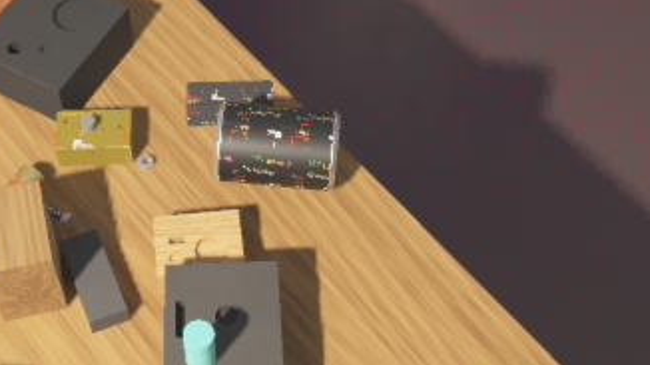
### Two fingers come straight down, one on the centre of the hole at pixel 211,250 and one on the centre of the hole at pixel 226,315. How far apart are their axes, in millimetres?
80 mm.

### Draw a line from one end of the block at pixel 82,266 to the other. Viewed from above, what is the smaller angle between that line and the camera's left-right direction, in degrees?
66 degrees.

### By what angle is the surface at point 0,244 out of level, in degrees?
0 degrees.

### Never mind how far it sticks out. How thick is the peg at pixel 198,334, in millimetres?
24 mm.

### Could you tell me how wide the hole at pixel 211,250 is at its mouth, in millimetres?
30 mm.

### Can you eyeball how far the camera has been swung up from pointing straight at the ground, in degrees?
33 degrees.

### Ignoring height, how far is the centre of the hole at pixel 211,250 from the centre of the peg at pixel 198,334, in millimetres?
117 mm.

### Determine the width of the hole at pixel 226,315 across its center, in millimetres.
18 mm.

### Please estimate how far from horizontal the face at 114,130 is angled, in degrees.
1 degree.

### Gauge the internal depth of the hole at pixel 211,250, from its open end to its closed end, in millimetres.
6 mm.

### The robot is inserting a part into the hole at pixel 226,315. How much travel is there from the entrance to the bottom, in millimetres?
8 mm.

